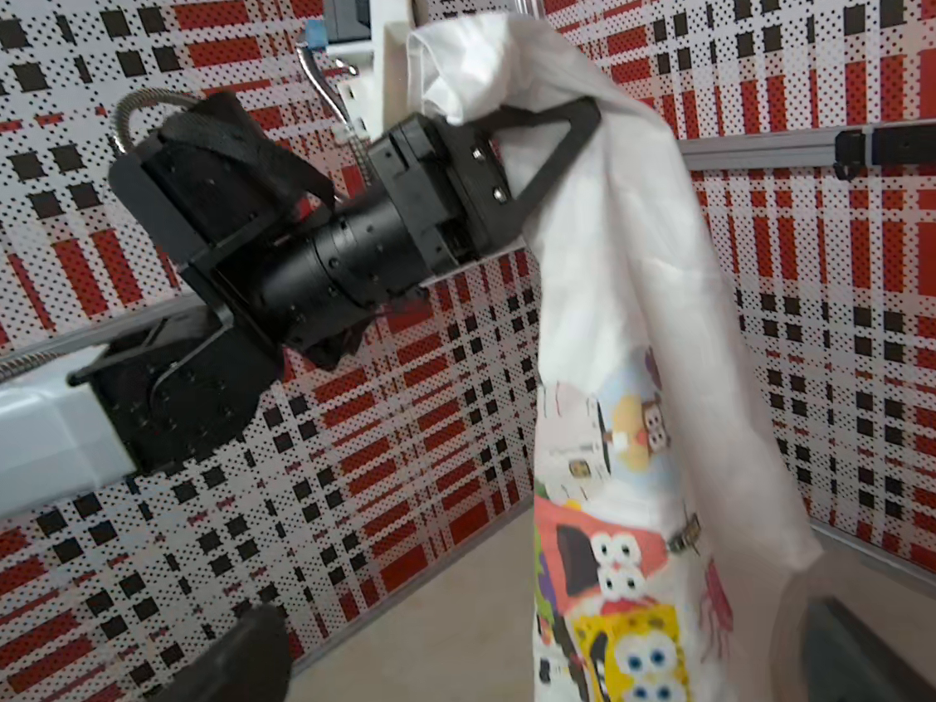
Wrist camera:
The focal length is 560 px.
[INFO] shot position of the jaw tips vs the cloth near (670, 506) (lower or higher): lower
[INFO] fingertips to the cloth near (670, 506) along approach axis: 117mm
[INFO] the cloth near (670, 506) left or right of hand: right
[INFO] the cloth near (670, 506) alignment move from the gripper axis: right: 53mm / down: 86mm
